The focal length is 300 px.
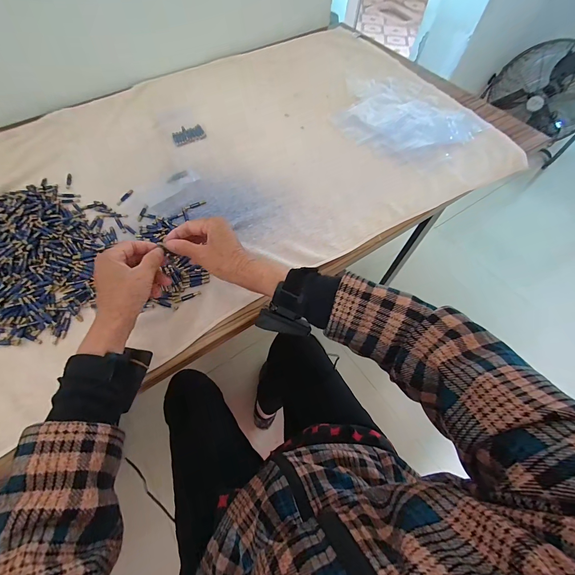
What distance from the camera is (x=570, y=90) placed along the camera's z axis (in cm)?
154.7

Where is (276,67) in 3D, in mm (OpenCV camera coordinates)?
(-31, -563, 747)

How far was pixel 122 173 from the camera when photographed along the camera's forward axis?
0.56 metres

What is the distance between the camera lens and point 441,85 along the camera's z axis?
2.463ft

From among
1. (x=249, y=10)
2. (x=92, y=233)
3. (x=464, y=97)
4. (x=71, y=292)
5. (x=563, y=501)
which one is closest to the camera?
(x=563, y=501)

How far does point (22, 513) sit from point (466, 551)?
0.30 meters

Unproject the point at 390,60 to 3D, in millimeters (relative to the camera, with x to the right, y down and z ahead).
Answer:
(276, -614, 807)

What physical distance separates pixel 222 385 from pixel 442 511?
2.859ft

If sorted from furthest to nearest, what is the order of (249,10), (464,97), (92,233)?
(464,97), (249,10), (92,233)

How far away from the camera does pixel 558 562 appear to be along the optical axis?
0.533ft

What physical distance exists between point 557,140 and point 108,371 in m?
2.35

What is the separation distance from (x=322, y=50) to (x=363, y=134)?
1.178 feet

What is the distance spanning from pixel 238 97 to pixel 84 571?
0.80m

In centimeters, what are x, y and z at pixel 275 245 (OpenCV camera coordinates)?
(-2.1, -7.1, 49.4)

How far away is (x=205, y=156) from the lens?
0.59 meters

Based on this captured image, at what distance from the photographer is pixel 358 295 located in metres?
0.32

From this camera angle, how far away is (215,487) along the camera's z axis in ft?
1.78

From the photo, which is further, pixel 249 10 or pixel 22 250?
pixel 249 10

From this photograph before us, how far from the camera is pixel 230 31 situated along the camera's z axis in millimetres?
574

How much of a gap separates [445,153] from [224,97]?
19.59 inches

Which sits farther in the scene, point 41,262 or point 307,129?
point 307,129

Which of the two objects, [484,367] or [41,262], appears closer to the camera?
[484,367]

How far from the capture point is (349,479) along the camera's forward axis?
38.8 centimetres
